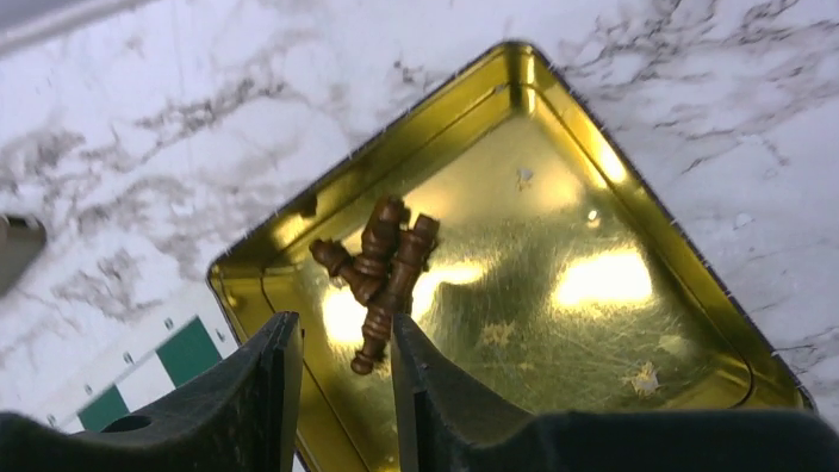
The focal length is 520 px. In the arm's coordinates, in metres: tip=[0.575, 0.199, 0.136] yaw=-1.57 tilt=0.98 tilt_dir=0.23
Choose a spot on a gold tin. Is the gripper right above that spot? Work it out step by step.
Gold tin: at (572, 303)
Going straight down, the gripper lands at: (427, 313)
Gap right in the picture ≈ 0.066 m
Gap up in the picture ≈ 0.004 m
Picture right, in the arm's axes = (cos(yaw), sin(yaw)) = (cos(-1.57), sin(-1.57)) = (0.001, -1.000)
Picture up, in the arm's axes = (-sin(yaw), cos(yaw)) = (1.000, 0.001)
Move = gap right · picture right + gap up · picture up = 0.066 · (0.001, -1.000) + 0.004 · (1.000, 0.001) = (0.004, -0.066) m
New position = tip + move = (0.575, 0.199) + (0.004, -0.066) = (0.579, 0.133) m
Length of the move = √(0.004² + (-0.066)²) = 0.066 m
Lined up (within 0.02 m)? 0.066 ≥ 0.02, so no
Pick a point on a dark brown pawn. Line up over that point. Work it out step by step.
Dark brown pawn: at (329, 253)
Going straight down, the gripper lands at: (427, 313)
Gap right in the picture ≈ -0.045 m
Gap up in the picture ≈ 0.029 m
Picture right, in the arm's axes = (cos(yaw), sin(yaw)) = (cos(-1.57), sin(-1.57)) = (0.001, -1.000)
Picture up, in the arm's axes = (-sin(yaw), cos(yaw)) = (1.000, 0.001)
Move = gap right · picture right + gap up · picture up = -0.045 · (0.001, -1.000) + 0.029 · (1.000, 0.001) = (0.029, 0.045) m
New position = tip + move = (0.575, 0.199) + (0.029, 0.045) = (0.604, 0.244) m
Length of the move = √(0.029² + 0.045²) = 0.054 m
Lined up before the move (within 0.02 m)? 0.054 ≥ 0.02, so no
